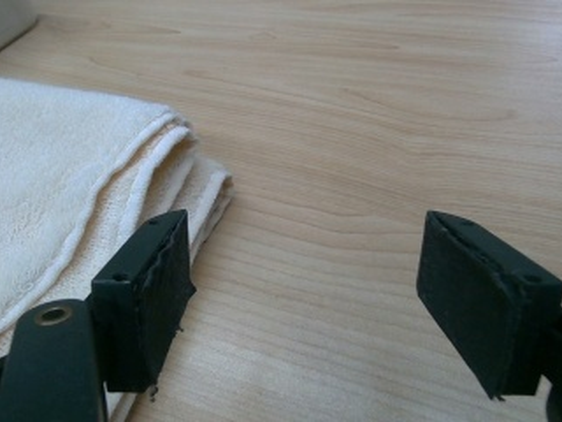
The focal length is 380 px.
> What is the distance between the camera and the spot at pixel <504, 141>? No need to be exact.
About 0.20 meters
> Estimate the camera's range to the spot at pixel <0, 229>. No need to be exact.
About 0.14 meters
> Camera-to-spot at pixel <417, 43> range? No need to be exact.
About 0.27 meters
> Which is closest to the camera between the spot at pixel <143, 155> and the spot at pixel <494, 276>?
The spot at pixel <494, 276>
